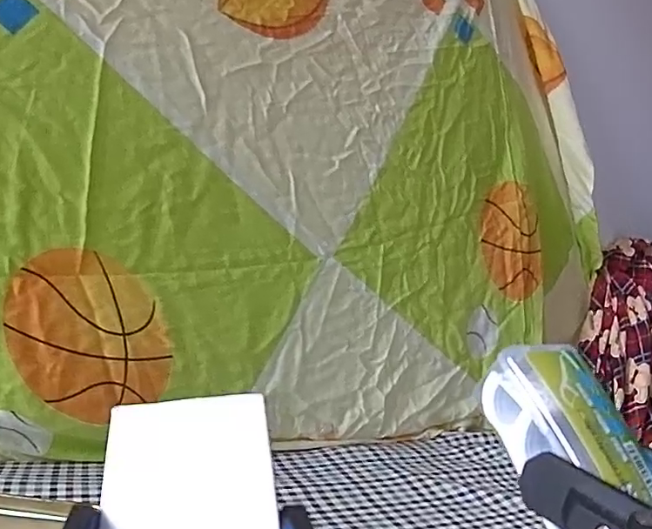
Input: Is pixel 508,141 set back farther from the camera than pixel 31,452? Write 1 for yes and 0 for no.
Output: 1
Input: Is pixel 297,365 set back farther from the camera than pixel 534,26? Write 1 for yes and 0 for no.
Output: 0
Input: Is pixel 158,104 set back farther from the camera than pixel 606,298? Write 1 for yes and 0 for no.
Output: 0
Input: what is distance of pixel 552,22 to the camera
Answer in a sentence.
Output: Pixel 552,22 lies at roughly 81.1 cm from the camera.
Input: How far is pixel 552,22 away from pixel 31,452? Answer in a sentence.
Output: The straight-line distance between pixel 552,22 and pixel 31,452 is 99.9 cm.
